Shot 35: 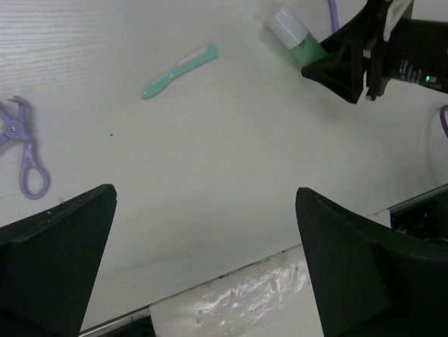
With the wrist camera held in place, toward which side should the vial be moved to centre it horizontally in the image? Left
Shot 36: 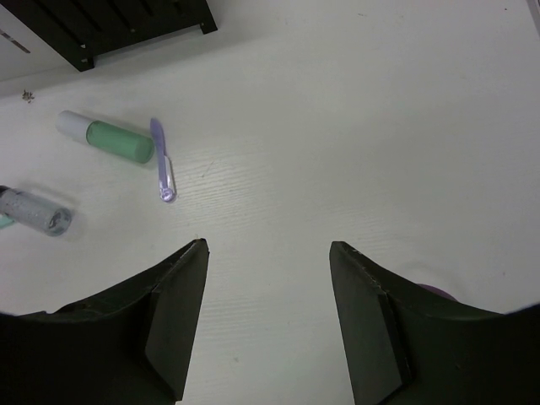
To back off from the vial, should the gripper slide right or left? Right
